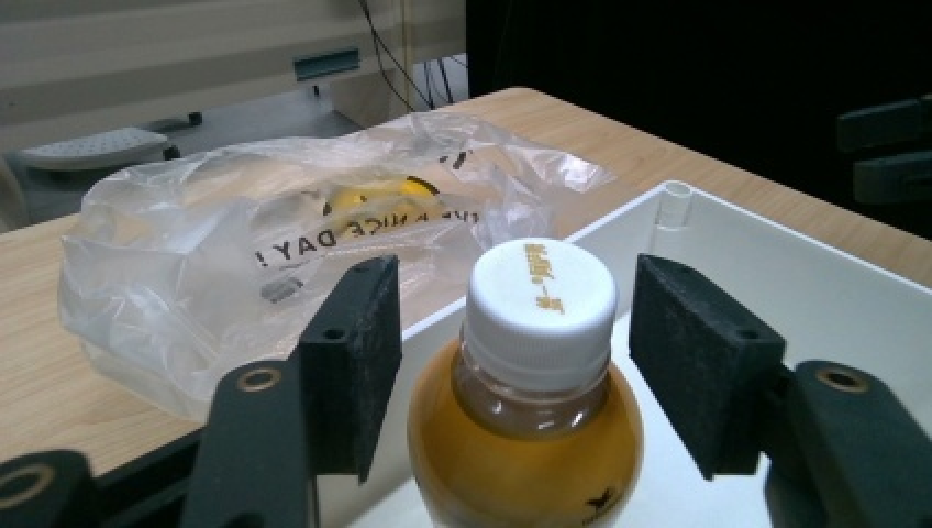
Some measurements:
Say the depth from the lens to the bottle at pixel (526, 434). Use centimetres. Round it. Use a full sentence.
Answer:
The bottle at pixel (526, 434) appears at a camera distance of 8 cm.
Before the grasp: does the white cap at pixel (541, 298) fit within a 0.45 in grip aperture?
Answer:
No
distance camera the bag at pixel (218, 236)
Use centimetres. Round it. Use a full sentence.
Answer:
The range from the camera to the bag at pixel (218, 236) is 27 cm.
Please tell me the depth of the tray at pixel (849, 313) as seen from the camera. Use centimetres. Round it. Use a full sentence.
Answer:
The distance between the lens and the tray at pixel (849, 313) is 25 cm.
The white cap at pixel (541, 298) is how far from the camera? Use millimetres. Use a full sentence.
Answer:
The white cap at pixel (541, 298) is at a depth of 75 mm.
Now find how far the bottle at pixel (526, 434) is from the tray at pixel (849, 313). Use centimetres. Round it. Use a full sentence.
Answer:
The tray at pixel (849, 313) and the bottle at pixel (526, 434) are 26 cm apart.
